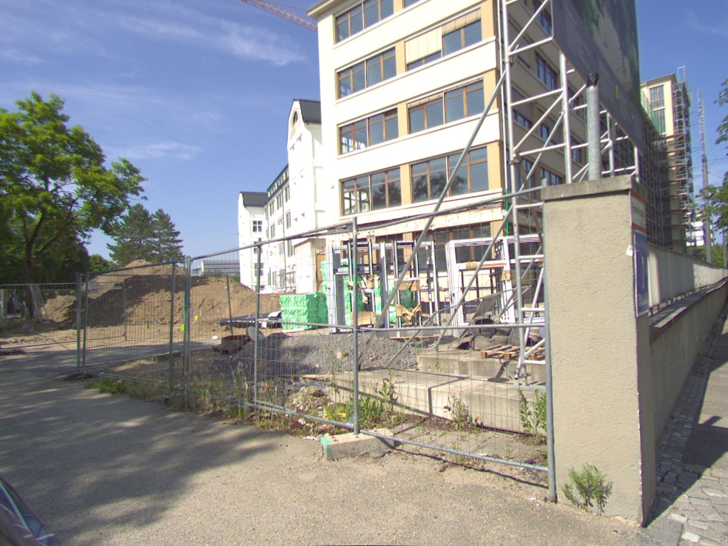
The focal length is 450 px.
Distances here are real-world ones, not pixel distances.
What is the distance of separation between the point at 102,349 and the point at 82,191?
10476mm

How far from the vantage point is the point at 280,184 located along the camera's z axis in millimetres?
72632

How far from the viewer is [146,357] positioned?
1187 centimetres

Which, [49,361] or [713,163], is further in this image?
[713,163]

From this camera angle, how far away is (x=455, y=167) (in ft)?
15.7

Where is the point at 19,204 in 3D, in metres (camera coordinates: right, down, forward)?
(-15.91, -3.07, 21.13)

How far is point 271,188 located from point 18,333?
60.7m

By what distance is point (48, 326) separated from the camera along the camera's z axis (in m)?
22.0

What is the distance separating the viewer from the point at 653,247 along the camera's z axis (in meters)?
2.48

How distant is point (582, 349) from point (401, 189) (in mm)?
28647

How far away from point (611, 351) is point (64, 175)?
92.2 feet

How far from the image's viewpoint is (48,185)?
2199cm

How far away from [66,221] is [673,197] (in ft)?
232

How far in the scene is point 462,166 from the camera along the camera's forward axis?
482cm

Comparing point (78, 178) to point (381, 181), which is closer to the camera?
point (78, 178)

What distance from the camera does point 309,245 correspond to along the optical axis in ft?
145

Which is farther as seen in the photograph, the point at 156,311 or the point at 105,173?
the point at 105,173

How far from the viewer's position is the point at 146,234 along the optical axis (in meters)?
80.1

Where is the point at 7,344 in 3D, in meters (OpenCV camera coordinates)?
(-12.84, 2.51, 16.50)

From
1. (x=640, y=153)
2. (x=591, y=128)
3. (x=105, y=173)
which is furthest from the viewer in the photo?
(x=105, y=173)

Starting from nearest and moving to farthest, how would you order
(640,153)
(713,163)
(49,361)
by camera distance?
(640,153), (49,361), (713,163)

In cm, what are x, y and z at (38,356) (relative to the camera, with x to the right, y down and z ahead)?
(-953, 238, 1341)

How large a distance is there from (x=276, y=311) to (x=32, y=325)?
483 inches
